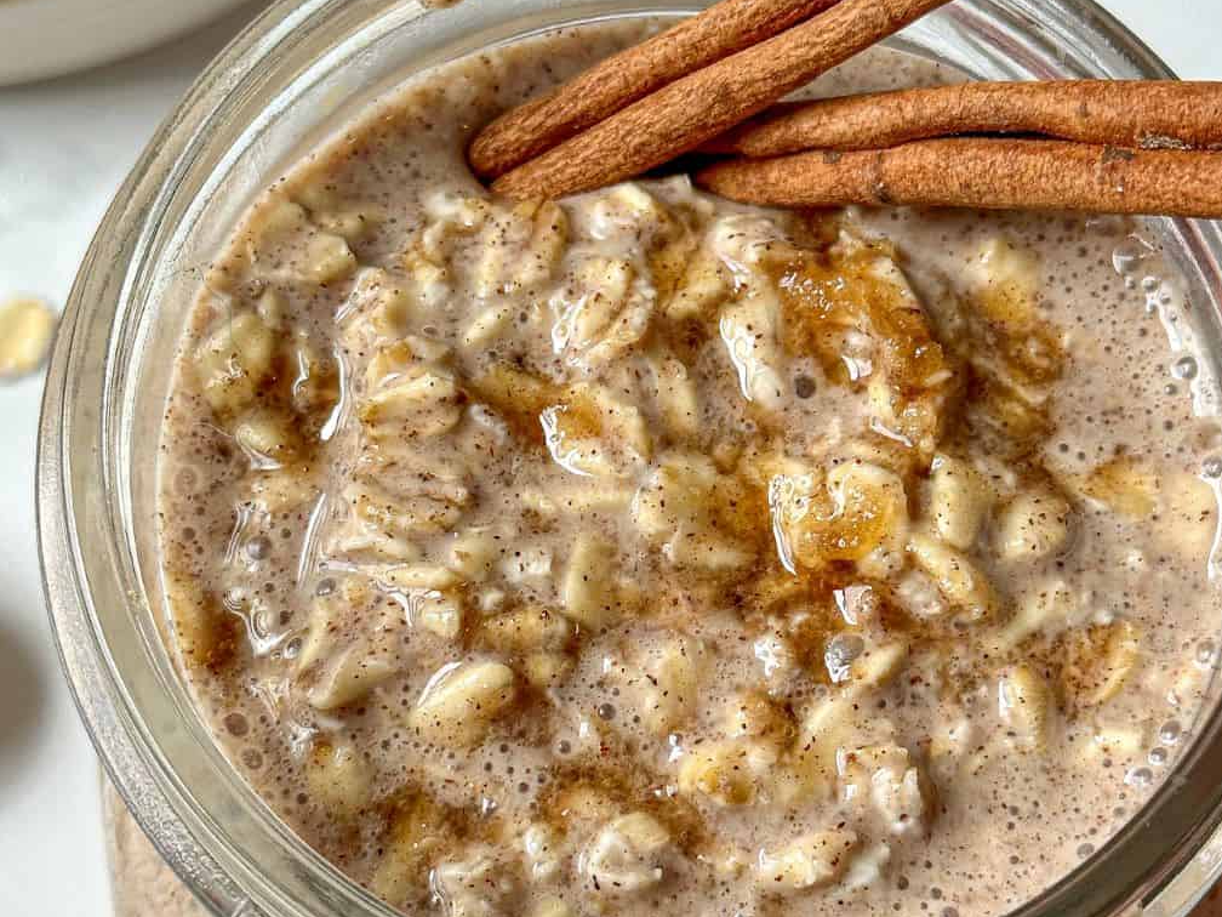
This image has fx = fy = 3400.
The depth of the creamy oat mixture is 8.9 inches.
